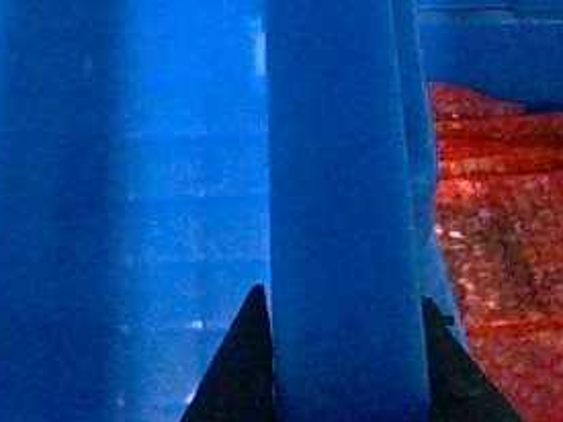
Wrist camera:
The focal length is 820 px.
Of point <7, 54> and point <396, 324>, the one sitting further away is point <7, 54>.
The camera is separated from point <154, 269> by 25.0 cm.
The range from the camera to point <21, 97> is 27.1 cm.
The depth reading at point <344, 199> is 8.9 cm.
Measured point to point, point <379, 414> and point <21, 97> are 22.1 cm apart.
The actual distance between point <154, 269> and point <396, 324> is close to 17.5 cm.
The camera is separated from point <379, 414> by 8.0 cm.
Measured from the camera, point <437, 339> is 9.0 cm away.
